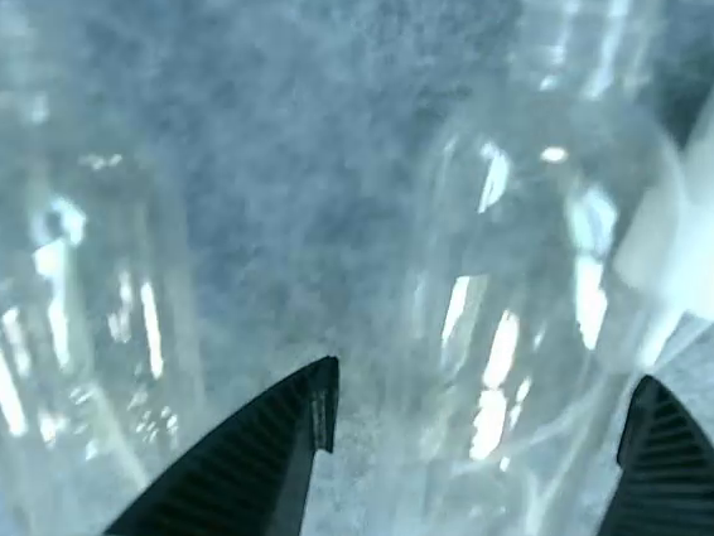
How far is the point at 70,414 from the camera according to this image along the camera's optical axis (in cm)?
15.0

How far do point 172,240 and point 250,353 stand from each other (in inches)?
1.33

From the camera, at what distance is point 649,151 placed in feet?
0.363

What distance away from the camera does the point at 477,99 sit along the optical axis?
109 millimetres

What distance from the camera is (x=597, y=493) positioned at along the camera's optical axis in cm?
14.6

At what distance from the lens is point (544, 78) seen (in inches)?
4.19

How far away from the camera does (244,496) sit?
3.47 inches

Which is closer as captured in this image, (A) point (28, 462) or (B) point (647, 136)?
(B) point (647, 136)

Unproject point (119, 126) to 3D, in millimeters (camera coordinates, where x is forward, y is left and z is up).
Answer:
(120, 49, 29)

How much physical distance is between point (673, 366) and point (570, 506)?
49 millimetres

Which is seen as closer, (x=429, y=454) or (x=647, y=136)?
(x=647, y=136)

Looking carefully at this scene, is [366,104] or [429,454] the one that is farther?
[429,454]

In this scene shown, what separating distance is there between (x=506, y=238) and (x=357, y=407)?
0.195ft

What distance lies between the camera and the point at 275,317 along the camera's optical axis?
13.7 cm

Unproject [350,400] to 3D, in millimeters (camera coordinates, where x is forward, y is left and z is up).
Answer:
(147, 2, -34)

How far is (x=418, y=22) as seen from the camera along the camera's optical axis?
102 mm

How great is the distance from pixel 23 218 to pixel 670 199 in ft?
0.460

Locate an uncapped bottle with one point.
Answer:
(520, 246)
